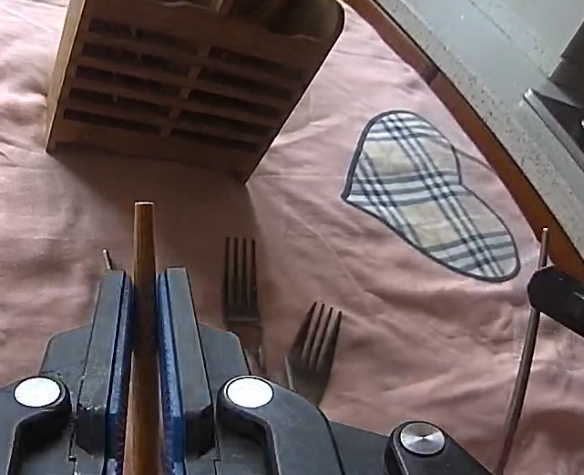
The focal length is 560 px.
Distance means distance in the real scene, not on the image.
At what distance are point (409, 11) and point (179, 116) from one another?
0.508 m

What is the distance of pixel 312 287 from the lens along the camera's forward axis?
357mm

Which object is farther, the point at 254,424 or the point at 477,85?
the point at 477,85

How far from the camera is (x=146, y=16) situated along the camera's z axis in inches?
10.51

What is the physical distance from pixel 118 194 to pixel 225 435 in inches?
10.52

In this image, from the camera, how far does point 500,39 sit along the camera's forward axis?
2.858 feet

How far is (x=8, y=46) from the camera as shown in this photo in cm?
34.3

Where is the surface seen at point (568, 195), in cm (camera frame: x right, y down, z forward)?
(30.5, -3.1, 55.9)

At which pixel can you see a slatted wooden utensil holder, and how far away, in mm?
[193,80], 309 mm

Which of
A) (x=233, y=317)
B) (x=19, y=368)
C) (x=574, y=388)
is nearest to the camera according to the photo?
(x=19, y=368)

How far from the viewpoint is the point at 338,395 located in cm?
31.2

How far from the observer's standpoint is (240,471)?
7.1cm

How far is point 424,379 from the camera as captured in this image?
350mm

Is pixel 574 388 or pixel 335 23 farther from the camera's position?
pixel 574 388

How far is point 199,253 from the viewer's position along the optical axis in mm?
326

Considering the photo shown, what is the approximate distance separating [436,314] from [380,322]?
0.059 metres

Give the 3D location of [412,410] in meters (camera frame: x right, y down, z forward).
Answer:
(0.077, 0.105, 0.328)

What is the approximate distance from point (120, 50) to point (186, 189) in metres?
0.105
